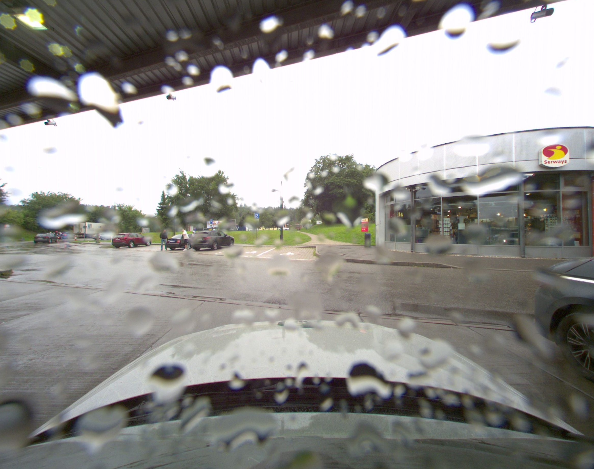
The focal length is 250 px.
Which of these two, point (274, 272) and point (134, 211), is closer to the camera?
point (274, 272)

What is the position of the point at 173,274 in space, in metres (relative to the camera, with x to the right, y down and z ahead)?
(-4.41, 1.39, 8.85)

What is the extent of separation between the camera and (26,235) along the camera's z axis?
4921 cm

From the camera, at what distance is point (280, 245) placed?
22.9m

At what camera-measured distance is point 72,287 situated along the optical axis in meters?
6.74

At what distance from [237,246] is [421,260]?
17.4m

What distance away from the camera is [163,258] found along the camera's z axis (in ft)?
71.6

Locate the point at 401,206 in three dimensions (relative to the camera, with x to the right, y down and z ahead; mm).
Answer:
(7852, -2084, 18723)

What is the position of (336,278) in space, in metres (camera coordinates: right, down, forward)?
(1.18, 1.31, 7.63)

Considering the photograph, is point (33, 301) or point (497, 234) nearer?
point (33, 301)

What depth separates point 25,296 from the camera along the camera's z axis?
230 inches

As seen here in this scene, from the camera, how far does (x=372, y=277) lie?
7.73 m

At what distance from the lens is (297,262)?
11.3m

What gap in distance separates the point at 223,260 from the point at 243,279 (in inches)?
232

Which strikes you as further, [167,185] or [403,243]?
[167,185]

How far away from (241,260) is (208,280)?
17.0ft

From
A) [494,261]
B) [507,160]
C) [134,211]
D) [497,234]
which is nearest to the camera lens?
[494,261]

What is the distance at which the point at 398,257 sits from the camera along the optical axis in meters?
11.2

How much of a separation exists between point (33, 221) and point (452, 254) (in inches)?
2903

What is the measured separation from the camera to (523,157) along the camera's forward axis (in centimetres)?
1063

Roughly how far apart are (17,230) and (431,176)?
7229 cm

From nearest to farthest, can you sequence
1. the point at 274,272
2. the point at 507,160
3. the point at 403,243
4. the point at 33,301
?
the point at 33,301, the point at 274,272, the point at 507,160, the point at 403,243

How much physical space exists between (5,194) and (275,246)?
54.5 metres
